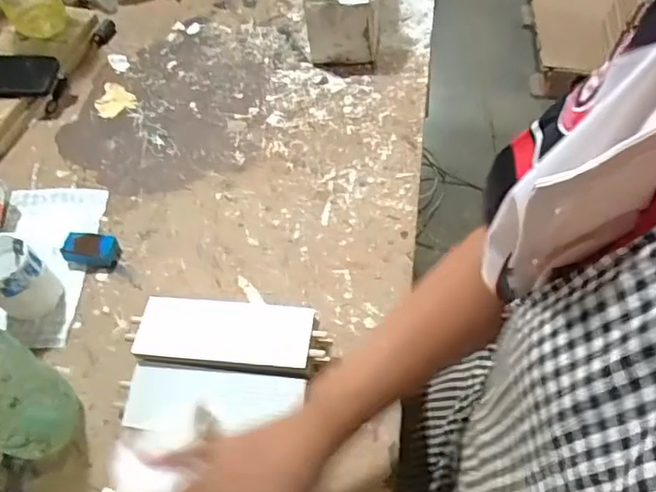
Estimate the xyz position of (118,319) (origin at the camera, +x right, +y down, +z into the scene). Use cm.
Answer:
(-23.8, 8.4, 64.8)

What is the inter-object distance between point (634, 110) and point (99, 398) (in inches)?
22.34

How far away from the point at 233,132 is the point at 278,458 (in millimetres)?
522

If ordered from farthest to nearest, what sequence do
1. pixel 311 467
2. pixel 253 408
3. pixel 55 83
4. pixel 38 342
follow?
1. pixel 55 83
2. pixel 38 342
3. pixel 253 408
4. pixel 311 467

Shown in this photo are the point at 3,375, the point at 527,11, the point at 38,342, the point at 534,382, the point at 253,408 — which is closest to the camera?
the point at 534,382

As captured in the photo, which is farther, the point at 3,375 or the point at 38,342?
the point at 38,342

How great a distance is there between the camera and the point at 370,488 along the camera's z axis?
1.715ft

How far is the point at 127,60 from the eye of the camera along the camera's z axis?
3.122 feet

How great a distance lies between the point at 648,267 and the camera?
0.220 m

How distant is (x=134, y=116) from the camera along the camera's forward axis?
0.857m

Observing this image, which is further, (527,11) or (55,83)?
(527,11)

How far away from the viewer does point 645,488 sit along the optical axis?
198mm

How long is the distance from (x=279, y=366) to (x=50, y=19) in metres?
0.761

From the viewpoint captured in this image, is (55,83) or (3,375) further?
(55,83)

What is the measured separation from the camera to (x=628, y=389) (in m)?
0.217

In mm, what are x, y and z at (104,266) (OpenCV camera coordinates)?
(-271, 25, 692)

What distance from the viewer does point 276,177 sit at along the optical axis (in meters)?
0.754

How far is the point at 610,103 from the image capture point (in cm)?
24.9

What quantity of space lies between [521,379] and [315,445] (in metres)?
0.203

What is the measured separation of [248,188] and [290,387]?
30.2 centimetres

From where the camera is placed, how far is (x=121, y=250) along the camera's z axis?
0.704 m

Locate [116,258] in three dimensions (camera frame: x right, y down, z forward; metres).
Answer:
(-0.258, 0.015, 0.697)

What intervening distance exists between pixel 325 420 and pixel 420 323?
0.107 metres
